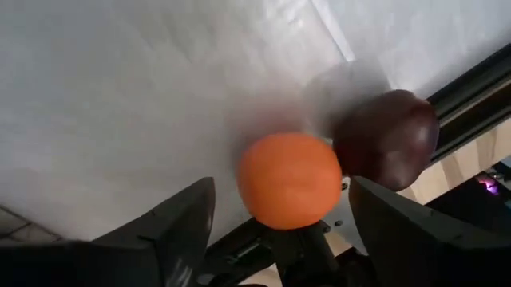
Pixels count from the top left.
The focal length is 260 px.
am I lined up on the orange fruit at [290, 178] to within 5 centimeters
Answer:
Yep
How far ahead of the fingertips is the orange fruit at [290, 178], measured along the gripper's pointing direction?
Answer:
The orange fruit at [290, 178]: 49 millimeters.
